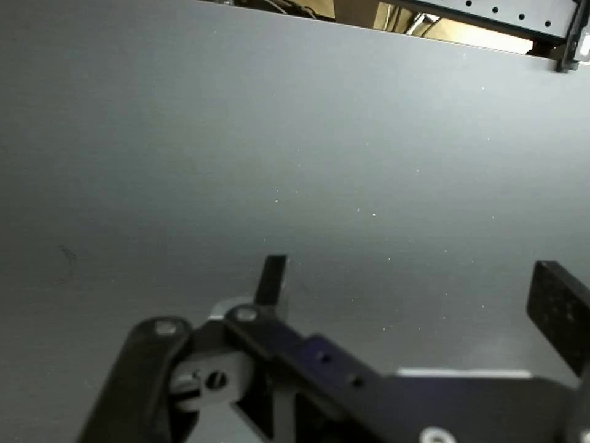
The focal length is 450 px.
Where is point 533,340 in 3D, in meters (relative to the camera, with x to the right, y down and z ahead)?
(0.305, 0.152, 0.556)

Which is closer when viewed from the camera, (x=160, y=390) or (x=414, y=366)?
(x=160, y=390)

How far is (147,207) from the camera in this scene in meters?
0.574

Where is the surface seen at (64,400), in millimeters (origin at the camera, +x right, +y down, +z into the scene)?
(-316, 247, 646)

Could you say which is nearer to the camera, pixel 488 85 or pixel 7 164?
pixel 488 85

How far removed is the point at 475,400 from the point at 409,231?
471 mm

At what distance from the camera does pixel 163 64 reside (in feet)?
1.752

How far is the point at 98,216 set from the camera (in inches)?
22.95

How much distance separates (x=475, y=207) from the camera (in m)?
0.530

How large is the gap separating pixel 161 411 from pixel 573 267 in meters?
0.578

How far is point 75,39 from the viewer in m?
0.538

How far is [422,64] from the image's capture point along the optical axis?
503mm

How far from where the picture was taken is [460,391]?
0.089 metres

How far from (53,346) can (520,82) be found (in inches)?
26.69

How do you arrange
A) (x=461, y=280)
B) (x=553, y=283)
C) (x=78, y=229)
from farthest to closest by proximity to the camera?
(x=78, y=229) > (x=461, y=280) > (x=553, y=283)

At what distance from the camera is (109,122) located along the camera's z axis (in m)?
0.556

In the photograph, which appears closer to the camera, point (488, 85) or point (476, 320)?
point (488, 85)

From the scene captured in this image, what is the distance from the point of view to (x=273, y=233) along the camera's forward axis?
0.564m

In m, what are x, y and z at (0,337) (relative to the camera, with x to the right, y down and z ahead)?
(-0.393, 0.156, 0.635)

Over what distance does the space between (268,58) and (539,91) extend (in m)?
0.310

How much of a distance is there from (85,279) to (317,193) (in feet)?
1.055

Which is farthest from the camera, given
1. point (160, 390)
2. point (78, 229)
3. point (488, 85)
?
point (78, 229)

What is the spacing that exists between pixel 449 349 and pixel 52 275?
1.715ft
